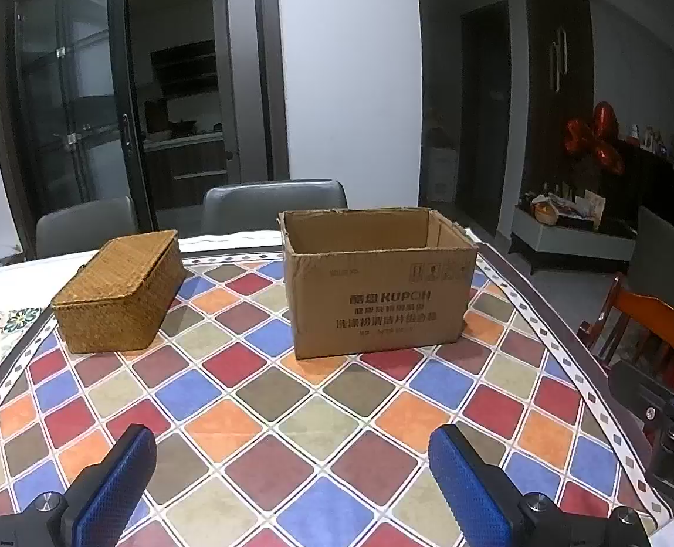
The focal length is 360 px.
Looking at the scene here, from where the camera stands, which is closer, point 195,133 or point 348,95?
point 348,95

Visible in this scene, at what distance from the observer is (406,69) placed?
1375 millimetres

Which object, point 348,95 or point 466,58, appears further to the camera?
point 466,58

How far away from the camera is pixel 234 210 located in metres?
0.88

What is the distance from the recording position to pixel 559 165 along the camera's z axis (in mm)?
2311

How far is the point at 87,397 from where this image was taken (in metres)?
0.37

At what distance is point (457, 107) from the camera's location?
336.4cm

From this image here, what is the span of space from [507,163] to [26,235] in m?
3.36

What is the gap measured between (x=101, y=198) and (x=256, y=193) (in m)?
1.23

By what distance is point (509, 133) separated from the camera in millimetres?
2517

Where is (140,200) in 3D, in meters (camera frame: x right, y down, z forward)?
(-0.959, -0.396, 1.590)

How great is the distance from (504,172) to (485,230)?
23.33 inches

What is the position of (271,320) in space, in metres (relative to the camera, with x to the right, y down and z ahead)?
(-0.098, 0.071, 0.531)

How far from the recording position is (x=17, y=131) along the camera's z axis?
50.49 inches

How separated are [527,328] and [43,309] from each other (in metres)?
0.92

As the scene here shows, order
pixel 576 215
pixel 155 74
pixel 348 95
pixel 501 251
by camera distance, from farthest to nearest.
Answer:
pixel 155 74 → pixel 501 251 → pixel 576 215 → pixel 348 95

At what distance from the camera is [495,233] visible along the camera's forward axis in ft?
9.56

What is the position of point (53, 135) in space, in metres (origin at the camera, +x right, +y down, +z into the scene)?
(-1.421, -0.804, 1.353)

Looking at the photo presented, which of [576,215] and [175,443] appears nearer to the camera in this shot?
[175,443]

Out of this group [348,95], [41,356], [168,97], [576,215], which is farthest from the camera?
[168,97]

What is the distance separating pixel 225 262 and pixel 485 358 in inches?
20.57

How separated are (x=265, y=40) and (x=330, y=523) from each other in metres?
1.59

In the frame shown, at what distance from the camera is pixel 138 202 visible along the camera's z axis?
5.221ft
